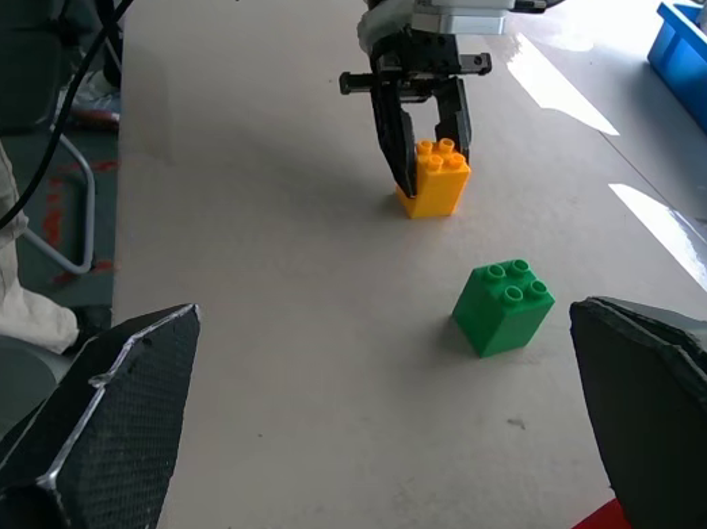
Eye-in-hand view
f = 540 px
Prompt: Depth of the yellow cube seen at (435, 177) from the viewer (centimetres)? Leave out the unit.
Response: 30.6

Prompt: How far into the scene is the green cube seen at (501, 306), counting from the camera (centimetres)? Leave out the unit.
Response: 24.3

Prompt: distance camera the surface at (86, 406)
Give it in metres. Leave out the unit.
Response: 0.062

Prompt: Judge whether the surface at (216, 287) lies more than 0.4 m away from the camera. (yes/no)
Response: No

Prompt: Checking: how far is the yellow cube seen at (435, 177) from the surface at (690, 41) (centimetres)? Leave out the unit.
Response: 34.1

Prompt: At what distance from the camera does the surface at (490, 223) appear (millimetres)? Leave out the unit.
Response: 333

